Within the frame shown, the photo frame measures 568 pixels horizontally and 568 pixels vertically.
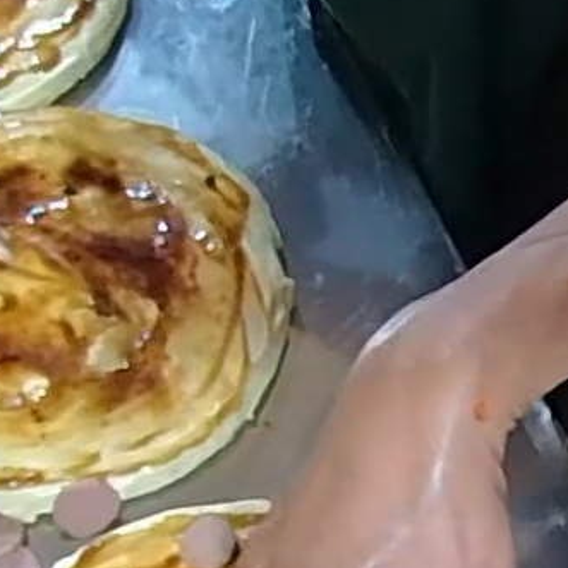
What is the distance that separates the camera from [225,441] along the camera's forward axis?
46.5 centimetres

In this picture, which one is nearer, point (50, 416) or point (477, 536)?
point (477, 536)

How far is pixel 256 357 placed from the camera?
1.569ft

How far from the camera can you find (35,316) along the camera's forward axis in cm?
48.8

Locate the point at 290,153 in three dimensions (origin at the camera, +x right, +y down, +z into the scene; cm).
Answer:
(0.3, -6.4, 56.6)

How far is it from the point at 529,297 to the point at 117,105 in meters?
0.340

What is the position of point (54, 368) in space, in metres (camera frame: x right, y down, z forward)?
(-0.098, 0.036, 0.474)

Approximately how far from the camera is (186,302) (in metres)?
0.493

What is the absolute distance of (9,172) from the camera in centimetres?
52.6

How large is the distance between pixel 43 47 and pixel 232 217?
0.467 ft

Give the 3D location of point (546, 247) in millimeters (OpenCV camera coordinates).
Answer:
(67, -9, 288)

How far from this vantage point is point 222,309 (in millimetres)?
488

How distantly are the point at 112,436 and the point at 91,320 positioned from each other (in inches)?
2.27

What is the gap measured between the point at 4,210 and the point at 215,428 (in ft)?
0.481

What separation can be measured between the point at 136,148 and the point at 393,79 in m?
0.139

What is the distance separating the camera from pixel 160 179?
1.742 ft

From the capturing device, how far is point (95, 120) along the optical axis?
54.2 centimetres

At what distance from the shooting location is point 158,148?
53.8cm

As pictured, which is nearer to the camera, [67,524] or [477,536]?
[477,536]

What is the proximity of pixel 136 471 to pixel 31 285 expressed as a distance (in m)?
0.102
